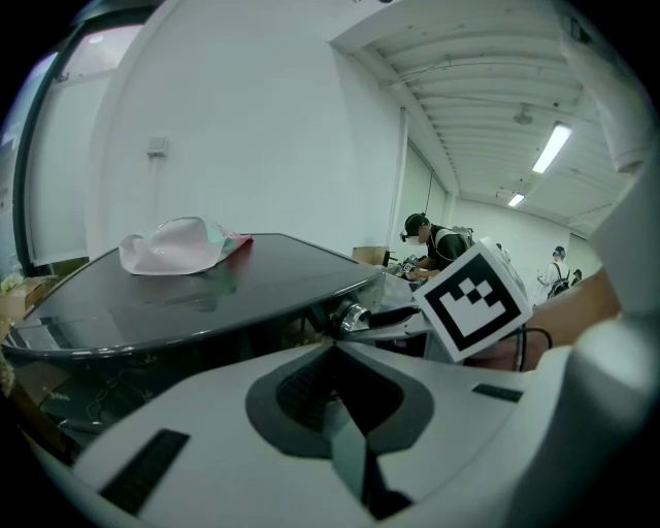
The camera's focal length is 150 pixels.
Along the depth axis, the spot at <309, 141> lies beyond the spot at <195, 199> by 10.4 inches.
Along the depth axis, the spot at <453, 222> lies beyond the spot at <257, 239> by 126.9 inches.
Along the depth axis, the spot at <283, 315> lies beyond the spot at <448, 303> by 1.7 inches.
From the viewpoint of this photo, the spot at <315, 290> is 7.1 inches away.
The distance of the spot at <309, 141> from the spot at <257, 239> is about 31.4 inches.
